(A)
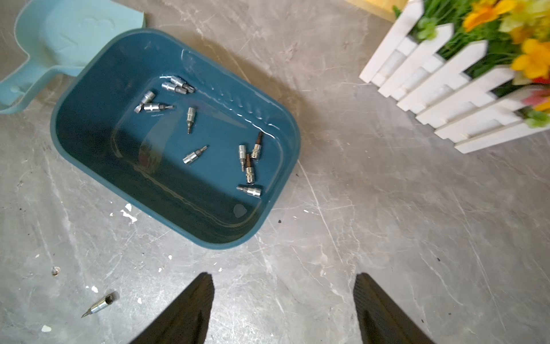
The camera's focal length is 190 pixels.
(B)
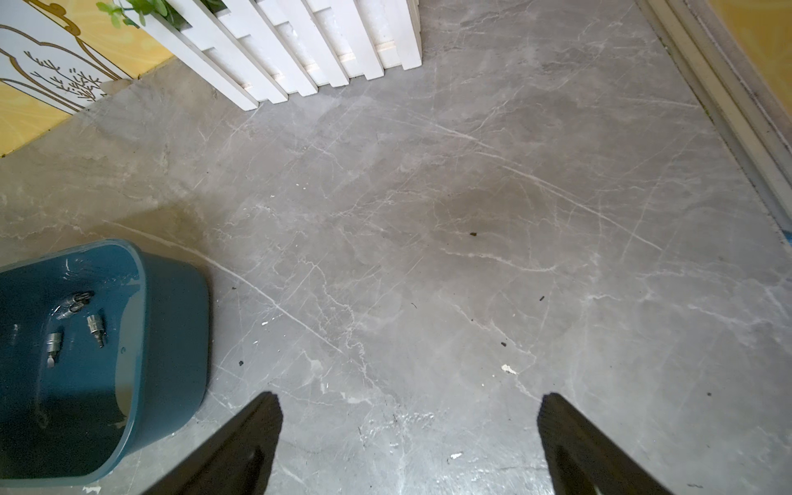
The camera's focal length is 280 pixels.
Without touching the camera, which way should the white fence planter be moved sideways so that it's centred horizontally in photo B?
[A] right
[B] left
[A] right
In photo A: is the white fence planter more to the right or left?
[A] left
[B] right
[B] right
